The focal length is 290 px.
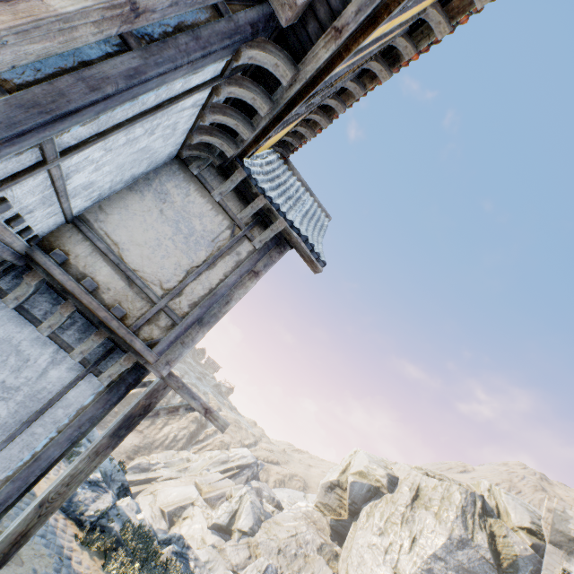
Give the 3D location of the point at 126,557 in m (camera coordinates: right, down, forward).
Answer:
(-4.07, 6.88, 7.30)

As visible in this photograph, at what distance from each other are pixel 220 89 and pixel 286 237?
2.53 m

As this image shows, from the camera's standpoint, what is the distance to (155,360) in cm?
396

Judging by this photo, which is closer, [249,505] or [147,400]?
[147,400]

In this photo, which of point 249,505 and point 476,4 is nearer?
point 476,4

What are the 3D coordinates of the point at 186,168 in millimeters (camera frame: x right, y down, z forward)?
(-1592, -1875, 4527)

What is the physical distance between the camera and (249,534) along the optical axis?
27.7 metres

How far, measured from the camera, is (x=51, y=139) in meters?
1.86

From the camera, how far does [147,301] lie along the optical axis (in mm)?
4035

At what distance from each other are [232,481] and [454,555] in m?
23.7

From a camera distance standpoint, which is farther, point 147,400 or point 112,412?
point 112,412

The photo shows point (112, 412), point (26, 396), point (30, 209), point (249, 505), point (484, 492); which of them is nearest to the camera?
point (30, 209)

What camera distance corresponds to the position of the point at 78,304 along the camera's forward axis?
368cm

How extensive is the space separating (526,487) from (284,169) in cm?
9472

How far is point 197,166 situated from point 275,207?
1.39m

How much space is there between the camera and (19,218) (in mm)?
2539

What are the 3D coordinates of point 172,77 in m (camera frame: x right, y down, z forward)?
(-0.88, -1.61, 2.21)

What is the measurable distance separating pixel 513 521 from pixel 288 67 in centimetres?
3518

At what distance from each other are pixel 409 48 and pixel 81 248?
5.67 metres

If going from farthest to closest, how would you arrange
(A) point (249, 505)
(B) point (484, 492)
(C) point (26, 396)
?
(A) point (249, 505) → (B) point (484, 492) → (C) point (26, 396)

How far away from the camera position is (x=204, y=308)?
4.39 metres

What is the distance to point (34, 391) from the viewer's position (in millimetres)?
3775

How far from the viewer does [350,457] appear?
36.8m
